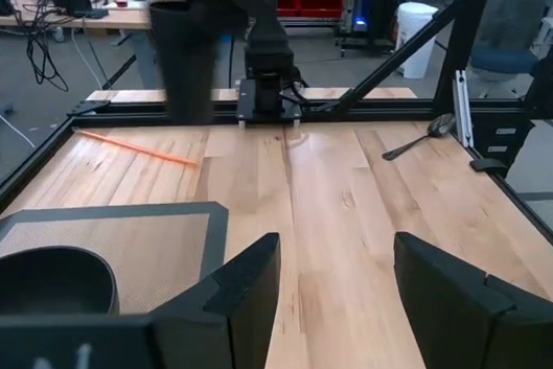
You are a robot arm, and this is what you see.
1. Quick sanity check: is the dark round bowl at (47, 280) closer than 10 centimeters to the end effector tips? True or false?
False
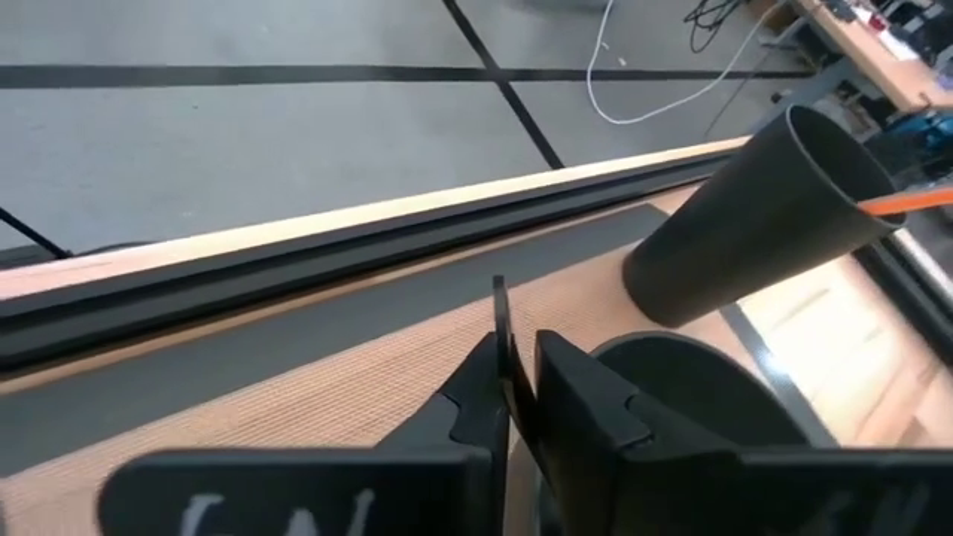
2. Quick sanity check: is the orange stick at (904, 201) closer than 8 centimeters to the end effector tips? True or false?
False
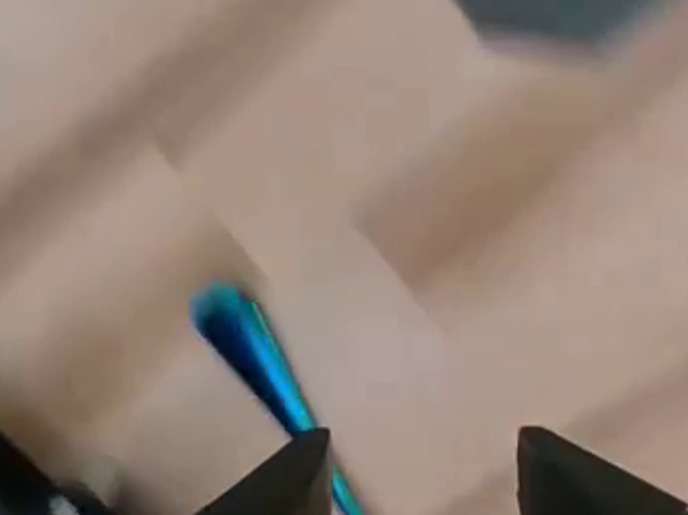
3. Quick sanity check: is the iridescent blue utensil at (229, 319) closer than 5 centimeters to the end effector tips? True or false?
False
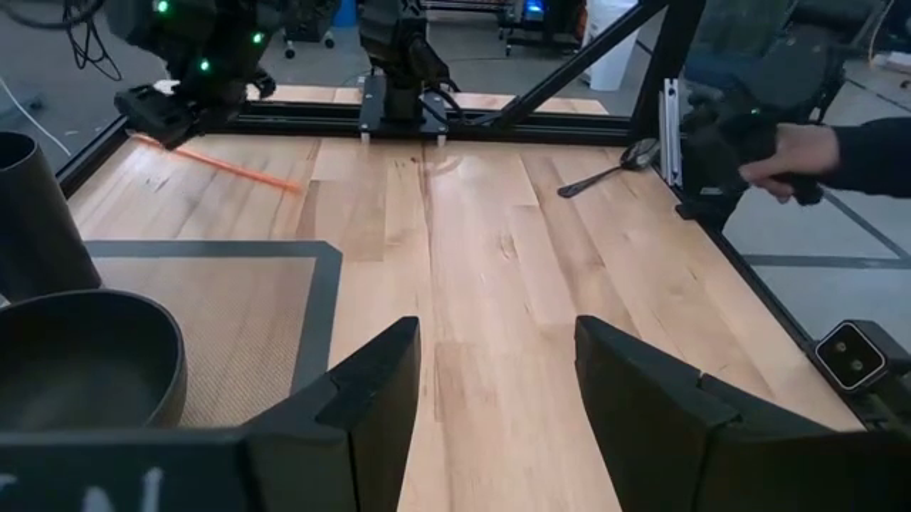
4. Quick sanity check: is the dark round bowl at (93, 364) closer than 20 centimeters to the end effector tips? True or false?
False
